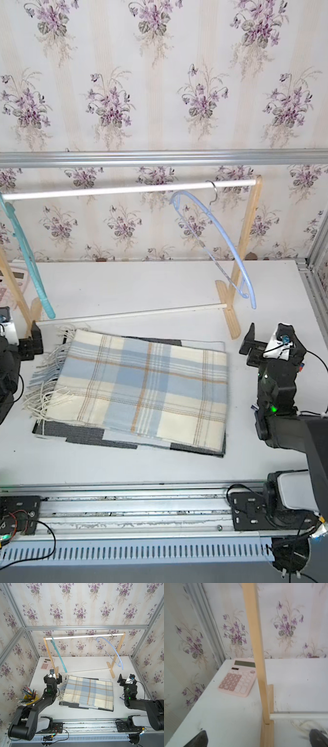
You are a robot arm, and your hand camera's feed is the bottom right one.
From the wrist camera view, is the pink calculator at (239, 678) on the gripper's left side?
yes
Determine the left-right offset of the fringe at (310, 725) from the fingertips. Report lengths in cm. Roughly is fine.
From here, 12 centimeters right.
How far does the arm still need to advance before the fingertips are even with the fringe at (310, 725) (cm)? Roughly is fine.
10 centimeters in the pointing direction.
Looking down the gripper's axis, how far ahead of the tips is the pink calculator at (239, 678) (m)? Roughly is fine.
Close to 0.26 meters.
